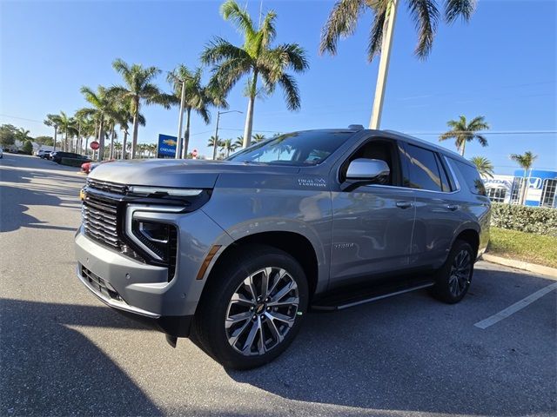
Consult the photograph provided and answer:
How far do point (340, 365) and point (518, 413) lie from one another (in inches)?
49.8

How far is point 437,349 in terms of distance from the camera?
3.42 m

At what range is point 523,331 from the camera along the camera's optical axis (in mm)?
4117

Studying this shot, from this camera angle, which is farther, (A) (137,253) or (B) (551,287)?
(B) (551,287)

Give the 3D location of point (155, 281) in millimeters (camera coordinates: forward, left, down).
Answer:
(2305, 779, 460)

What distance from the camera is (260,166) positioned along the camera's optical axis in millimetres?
2881

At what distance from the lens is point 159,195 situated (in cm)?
236

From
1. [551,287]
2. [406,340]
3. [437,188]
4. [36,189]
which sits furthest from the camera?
[36,189]

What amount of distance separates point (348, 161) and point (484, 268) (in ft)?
18.2

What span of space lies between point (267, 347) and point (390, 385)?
967 millimetres

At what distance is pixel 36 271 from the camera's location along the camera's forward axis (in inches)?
176

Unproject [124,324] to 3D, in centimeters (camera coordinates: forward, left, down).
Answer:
(326, 138, 104)

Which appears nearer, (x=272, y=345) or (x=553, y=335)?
(x=272, y=345)

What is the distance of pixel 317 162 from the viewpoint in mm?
3178

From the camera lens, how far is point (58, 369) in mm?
2529

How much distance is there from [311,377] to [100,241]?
1873 millimetres

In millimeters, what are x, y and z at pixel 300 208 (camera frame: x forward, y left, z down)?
(2811, -171, 3)

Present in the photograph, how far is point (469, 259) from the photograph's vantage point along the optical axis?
16.2ft

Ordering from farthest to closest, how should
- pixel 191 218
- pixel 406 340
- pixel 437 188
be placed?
pixel 437 188 → pixel 406 340 → pixel 191 218

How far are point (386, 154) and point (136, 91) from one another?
114ft

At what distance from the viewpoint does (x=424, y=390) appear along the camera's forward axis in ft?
8.97

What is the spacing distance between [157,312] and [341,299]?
5.21 feet

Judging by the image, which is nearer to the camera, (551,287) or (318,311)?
(318,311)
